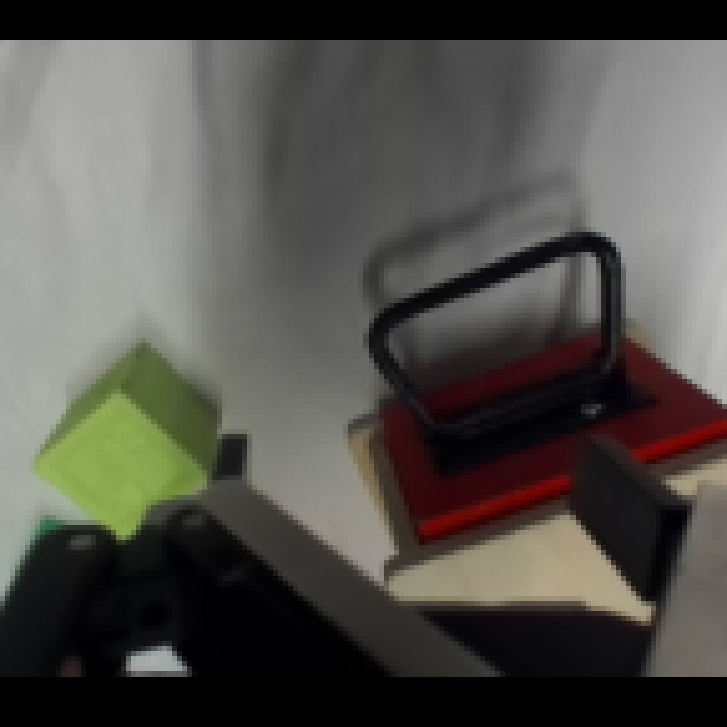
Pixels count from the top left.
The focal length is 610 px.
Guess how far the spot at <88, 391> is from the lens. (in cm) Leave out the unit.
28.3
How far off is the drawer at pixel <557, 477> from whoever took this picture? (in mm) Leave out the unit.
234
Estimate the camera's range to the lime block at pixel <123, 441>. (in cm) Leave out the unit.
25.3
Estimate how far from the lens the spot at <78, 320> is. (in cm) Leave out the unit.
27.6
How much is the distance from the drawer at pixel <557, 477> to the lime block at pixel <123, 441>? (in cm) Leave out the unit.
17.5
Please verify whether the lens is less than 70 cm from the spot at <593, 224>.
yes
